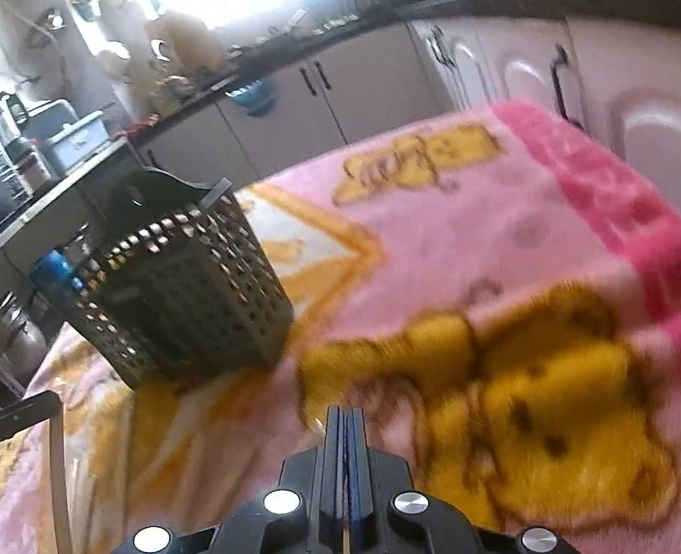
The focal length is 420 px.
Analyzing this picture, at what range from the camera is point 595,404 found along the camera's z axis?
168 mm

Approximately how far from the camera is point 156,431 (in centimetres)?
28.7

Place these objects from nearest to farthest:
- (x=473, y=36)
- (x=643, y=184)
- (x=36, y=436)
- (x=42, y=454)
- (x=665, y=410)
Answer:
(x=665, y=410)
(x=643, y=184)
(x=42, y=454)
(x=36, y=436)
(x=473, y=36)

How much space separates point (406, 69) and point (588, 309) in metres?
1.54

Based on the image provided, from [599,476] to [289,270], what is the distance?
316 millimetres

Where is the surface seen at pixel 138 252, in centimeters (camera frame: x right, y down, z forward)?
(-17.4, -2.4, 32.7)

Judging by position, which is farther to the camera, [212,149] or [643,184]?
[212,149]

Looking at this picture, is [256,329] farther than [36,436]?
No

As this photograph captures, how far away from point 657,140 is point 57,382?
0.75 meters

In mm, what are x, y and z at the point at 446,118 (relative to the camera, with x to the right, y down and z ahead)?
(158, -242, 580)

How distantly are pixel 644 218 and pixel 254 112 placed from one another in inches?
60.20

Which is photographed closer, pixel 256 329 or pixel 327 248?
pixel 256 329

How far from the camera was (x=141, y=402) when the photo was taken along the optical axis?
12.76 inches

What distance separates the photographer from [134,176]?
0.30 m

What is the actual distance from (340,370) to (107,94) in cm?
210.6

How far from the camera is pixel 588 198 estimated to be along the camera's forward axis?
0.972 ft

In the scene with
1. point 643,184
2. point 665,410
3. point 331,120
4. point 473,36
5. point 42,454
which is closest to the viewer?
point 665,410

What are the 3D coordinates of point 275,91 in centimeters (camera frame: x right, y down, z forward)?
(-25.9, -75.2, 153.3)

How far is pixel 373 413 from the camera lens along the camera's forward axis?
0.744 feet

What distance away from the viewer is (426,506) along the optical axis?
0.07 meters

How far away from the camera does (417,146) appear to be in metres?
0.53

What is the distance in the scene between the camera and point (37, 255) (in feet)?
4.44

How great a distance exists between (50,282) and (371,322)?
1189 millimetres
